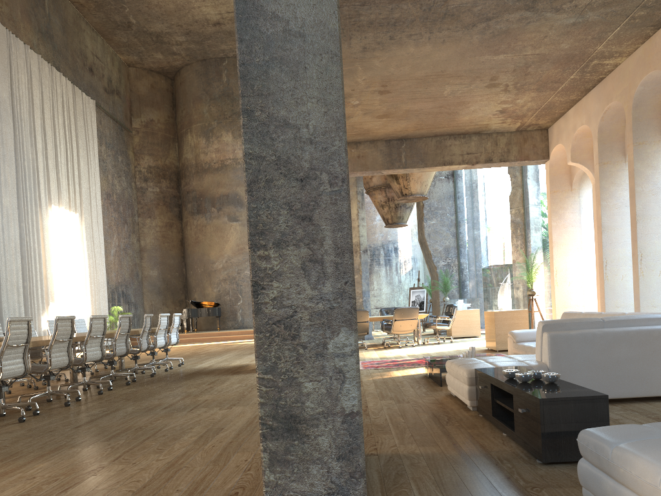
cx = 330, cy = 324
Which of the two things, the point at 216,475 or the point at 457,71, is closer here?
the point at 216,475

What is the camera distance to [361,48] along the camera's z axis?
6.43 metres

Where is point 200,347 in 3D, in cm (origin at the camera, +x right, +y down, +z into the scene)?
(-395, 70, 1724)

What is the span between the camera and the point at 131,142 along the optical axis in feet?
77.4

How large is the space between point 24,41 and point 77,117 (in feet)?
9.63

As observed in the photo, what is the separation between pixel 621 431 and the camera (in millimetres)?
2267

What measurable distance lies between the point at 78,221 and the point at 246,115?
691 inches

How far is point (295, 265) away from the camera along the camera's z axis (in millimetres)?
2421

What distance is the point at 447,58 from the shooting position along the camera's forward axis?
6.82 meters

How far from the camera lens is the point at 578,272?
1002 cm

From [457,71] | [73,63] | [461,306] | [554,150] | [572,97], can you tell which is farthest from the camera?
[461,306]

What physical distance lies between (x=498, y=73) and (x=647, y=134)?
2004 mm

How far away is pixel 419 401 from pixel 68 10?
773 inches

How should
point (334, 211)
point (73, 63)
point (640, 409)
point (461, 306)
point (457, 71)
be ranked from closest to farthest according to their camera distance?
point (334, 211) < point (640, 409) < point (457, 71) < point (73, 63) < point (461, 306)

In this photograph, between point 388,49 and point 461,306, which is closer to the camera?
point 388,49

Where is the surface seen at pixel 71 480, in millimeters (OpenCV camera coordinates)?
(-1525, 916, 3346)

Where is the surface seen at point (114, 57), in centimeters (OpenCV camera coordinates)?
(-849, -1052, 2230)

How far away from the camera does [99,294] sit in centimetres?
1933

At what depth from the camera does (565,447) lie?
3075 mm

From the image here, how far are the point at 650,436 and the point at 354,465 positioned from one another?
3.80ft

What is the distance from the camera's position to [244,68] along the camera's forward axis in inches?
94.6

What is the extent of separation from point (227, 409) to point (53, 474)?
2.16 meters

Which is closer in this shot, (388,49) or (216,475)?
(216,475)
